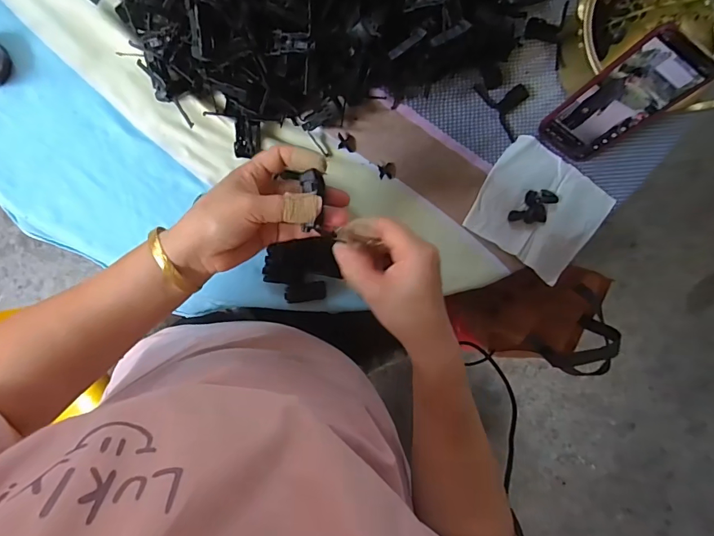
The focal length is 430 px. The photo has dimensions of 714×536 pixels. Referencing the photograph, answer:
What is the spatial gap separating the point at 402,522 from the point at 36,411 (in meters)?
0.246

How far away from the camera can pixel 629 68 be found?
1.524 feet

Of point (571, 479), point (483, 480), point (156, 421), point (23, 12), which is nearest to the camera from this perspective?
point (156, 421)

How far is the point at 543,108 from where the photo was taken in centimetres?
55.9

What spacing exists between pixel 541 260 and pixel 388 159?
234mm

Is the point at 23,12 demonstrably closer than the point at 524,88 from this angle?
Yes

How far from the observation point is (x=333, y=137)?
497 mm

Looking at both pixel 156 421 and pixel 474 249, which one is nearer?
pixel 156 421

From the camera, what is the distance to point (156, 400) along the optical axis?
230 mm

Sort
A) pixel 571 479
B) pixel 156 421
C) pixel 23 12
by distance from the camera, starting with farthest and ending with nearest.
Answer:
pixel 571 479, pixel 23 12, pixel 156 421

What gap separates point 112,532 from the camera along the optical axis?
16.2 centimetres

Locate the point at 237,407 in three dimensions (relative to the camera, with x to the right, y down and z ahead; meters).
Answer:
(-0.070, 0.081, 0.245)

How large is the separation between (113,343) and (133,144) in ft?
0.850

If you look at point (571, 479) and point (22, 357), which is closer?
point (22, 357)

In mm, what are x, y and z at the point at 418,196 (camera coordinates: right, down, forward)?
(75, -88, 532)

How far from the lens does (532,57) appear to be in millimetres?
557

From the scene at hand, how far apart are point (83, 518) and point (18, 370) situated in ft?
0.547

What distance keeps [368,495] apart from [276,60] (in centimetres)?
39.6

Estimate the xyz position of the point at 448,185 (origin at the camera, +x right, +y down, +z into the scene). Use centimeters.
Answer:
(11.2, -10.2, 53.9)

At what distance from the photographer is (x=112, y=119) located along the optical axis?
45.4 centimetres

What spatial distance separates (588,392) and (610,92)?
1304 millimetres

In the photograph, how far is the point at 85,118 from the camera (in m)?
0.450

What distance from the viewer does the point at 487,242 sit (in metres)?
0.547
